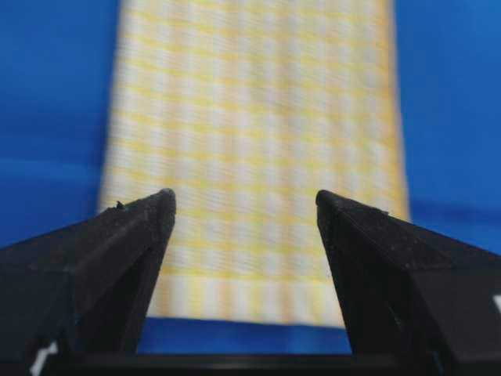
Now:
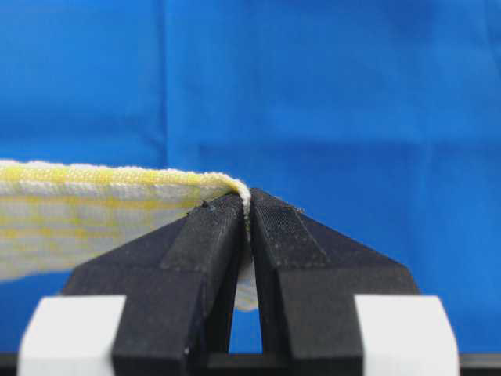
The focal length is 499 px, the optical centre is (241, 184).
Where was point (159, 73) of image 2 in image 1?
out of view
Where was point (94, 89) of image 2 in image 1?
out of view
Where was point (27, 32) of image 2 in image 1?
out of view
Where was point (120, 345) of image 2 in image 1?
on the gripper
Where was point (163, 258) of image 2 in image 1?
on the gripper
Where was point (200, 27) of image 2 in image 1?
out of view
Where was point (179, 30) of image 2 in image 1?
out of view
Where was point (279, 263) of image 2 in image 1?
on the gripper
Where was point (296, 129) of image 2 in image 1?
out of view
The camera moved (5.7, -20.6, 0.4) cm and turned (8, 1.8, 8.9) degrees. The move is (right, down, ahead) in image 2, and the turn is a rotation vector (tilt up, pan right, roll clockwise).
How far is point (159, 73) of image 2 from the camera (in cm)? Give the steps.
In image 1: out of view, so can't triangulate
Depth: about 36.9 cm
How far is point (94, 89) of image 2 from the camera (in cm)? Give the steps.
In image 1: out of view, so can't triangulate
Depth: about 35.6 cm
